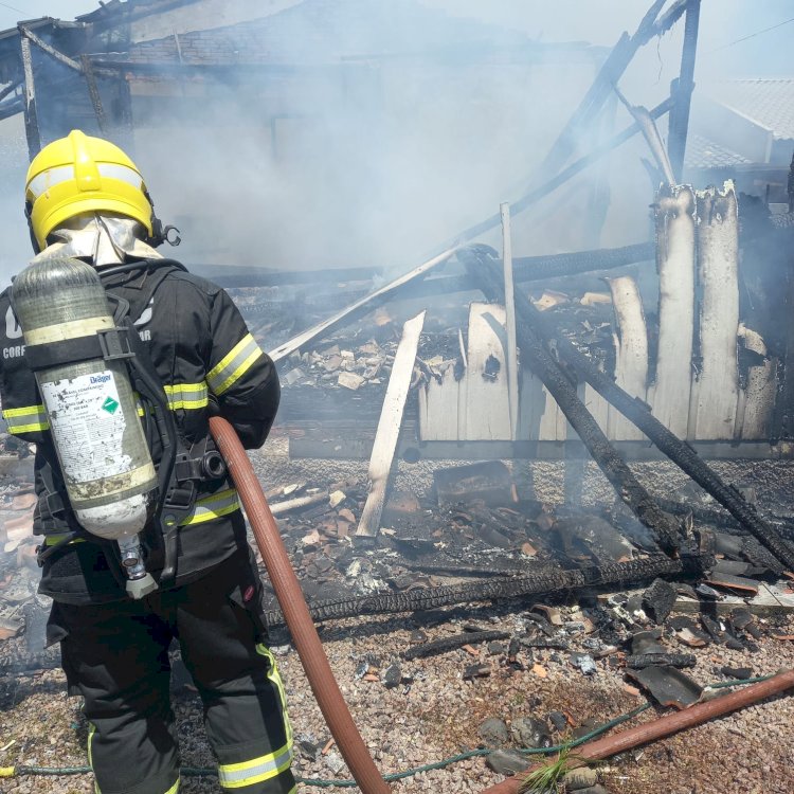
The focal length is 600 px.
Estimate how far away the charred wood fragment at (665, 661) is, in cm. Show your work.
Edges: (625, 660), (696, 660)
Real size ≈ 38.7 cm
Size in the image = 696 - 625 = 71 px
Depth = focal length · real size / size in the image = 600 · 38.7 / 71 = 327.0 cm
